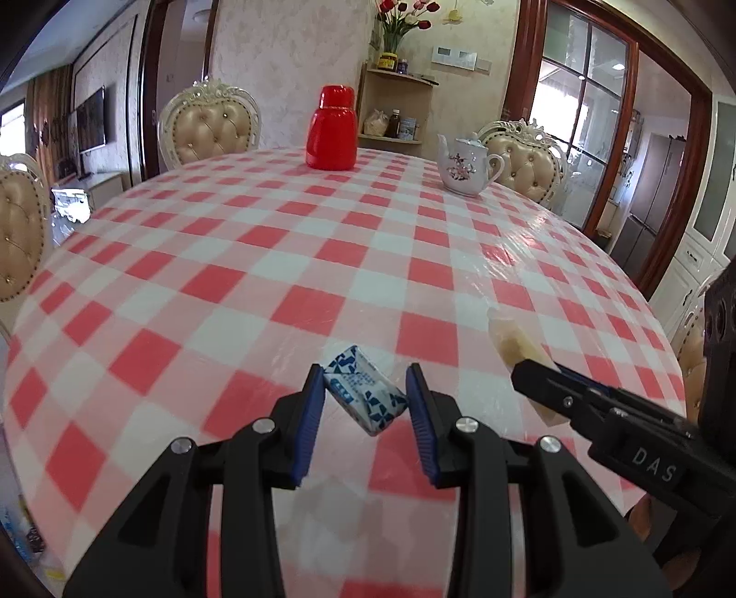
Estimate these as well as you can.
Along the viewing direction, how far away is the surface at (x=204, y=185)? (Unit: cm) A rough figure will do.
52cm
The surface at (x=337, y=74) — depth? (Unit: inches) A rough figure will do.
41in
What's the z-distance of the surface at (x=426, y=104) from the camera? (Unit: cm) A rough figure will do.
126cm
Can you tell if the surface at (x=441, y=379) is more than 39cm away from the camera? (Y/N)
N
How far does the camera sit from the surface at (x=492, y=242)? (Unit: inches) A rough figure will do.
18in
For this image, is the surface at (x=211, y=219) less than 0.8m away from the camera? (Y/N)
Y
